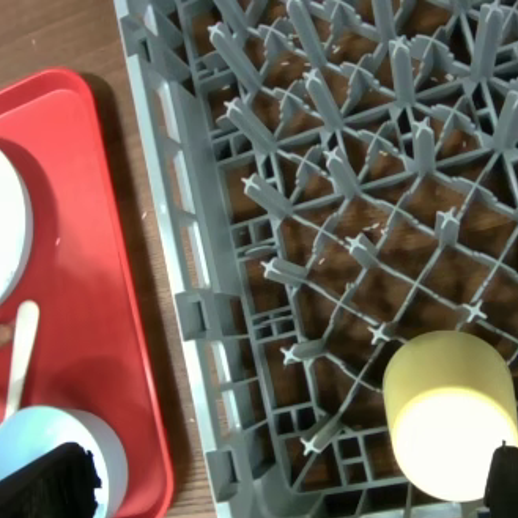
Question: Please, the length of the yellow cup seen at (x=447, y=383)?
A: 53 millimetres B: 87 millimetres
Answer: B

Question: what is distance of the red tray seen at (x=92, y=375) to the camera
A: 257 millimetres B: 434 millimetres
Answer: B

Question: need width of the yellow cup seen at (x=447, y=383)
A: 58 millimetres B: 30 millimetres
Answer: A

